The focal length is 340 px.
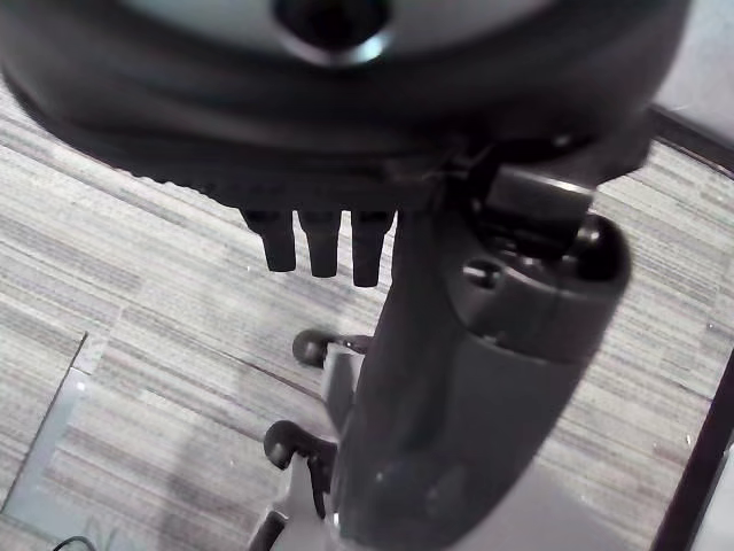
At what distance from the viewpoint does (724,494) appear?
0.548 m

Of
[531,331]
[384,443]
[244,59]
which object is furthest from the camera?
[384,443]

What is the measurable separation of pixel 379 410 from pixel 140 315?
573 mm

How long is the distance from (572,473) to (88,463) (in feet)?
2.735

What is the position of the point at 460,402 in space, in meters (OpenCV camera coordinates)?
(0.031, 0.039, 0.116)

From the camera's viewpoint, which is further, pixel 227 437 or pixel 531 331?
pixel 227 437

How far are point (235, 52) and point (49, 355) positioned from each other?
2.422 ft

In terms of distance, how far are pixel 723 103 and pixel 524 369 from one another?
821 mm

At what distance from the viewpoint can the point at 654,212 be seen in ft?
2.070

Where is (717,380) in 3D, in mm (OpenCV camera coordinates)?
(650, 175, 633)

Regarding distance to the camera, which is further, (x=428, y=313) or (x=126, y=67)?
(x=428, y=313)

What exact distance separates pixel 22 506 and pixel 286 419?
45.8 centimetres

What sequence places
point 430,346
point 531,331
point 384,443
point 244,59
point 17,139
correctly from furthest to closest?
point 17,139 > point 384,443 > point 430,346 > point 531,331 > point 244,59

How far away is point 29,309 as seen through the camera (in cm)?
55.6

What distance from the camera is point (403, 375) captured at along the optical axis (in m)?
0.128

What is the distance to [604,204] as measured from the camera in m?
0.626

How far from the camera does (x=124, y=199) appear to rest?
0.570 metres

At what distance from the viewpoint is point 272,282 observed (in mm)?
587

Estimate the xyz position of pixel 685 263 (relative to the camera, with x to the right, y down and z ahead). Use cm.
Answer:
(58.5, -4.3, 63.3)

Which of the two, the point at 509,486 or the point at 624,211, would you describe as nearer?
the point at 509,486

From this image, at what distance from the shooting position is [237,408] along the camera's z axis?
58.1 cm

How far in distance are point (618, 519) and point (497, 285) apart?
0.830 metres

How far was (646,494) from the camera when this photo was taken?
0.630 m
